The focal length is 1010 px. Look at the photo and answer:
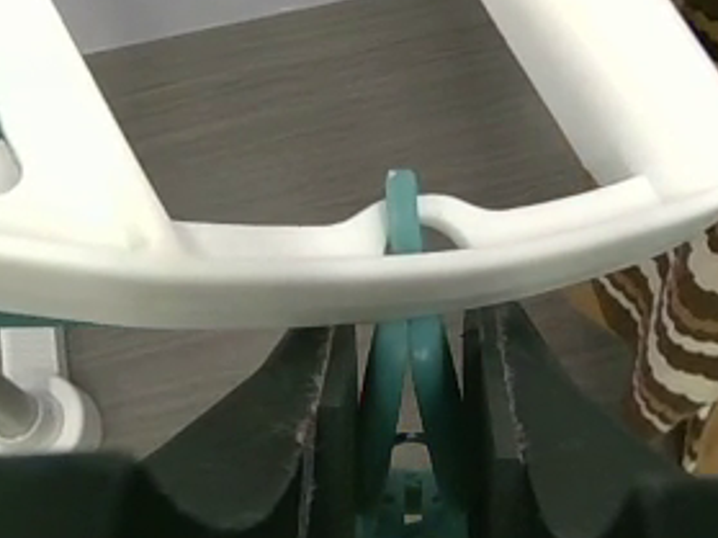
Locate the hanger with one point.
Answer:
(649,207)

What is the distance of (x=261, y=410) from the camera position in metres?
0.101

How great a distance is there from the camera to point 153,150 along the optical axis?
626 millimetres

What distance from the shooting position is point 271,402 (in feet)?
0.337

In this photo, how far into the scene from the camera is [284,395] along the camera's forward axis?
0.345 ft

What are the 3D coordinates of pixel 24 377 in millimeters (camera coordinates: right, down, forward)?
(-175, 56, 551)

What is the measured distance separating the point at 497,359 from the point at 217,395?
458 millimetres

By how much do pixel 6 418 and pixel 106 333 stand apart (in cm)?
9.9

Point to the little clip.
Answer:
(405, 490)

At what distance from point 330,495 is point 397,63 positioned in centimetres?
57.1

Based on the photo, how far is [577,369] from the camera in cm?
53.9

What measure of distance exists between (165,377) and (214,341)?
0.106 ft

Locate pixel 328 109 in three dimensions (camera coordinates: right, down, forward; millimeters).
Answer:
(-18, -99, 622)

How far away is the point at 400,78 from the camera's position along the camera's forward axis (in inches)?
24.61

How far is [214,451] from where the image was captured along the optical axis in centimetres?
9.0

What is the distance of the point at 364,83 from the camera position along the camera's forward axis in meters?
0.627
